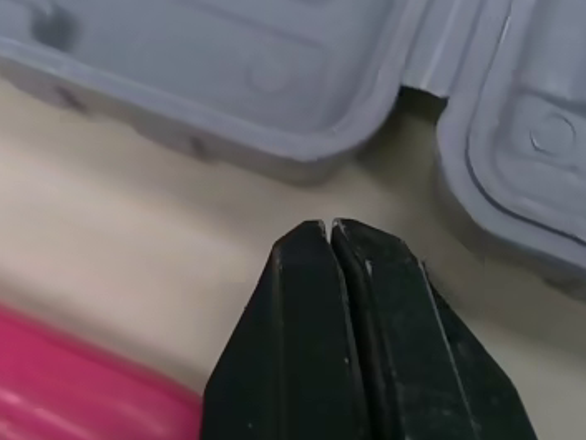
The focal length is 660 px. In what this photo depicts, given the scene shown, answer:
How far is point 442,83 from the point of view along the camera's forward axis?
0.105 meters

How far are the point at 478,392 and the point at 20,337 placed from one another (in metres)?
0.071

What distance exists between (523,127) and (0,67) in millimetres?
96

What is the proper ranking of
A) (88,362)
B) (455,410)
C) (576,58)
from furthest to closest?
(576,58), (88,362), (455,410)

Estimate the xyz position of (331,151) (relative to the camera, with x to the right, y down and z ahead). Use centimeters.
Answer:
(0.6, -1.0, 9.9)

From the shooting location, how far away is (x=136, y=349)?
4.66 inches

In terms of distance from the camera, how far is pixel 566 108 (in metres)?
0.122

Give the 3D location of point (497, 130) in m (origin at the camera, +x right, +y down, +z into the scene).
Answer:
(0.033, -0.015, 0.107)

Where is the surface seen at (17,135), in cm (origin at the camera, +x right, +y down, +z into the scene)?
(-5.6, -1.7, 12.9)

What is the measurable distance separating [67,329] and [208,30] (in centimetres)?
6.5

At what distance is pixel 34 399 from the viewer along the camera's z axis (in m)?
0.097

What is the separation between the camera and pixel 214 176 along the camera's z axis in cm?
12.5

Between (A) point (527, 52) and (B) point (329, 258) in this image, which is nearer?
(B) point (329, 258)

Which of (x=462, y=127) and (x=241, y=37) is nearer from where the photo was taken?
(x=462, y=127)

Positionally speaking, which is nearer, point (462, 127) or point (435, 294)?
point (435, 294)

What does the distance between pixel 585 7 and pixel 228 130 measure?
0.075 metres

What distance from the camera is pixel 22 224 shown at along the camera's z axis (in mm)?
126

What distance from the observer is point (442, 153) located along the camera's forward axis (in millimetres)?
100

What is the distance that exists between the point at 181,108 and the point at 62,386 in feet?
0.151

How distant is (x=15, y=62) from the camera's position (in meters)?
0.111

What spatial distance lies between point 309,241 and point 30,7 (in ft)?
0.269

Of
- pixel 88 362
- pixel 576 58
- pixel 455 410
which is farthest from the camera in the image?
pixel 576 58

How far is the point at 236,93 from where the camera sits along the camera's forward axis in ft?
0.428
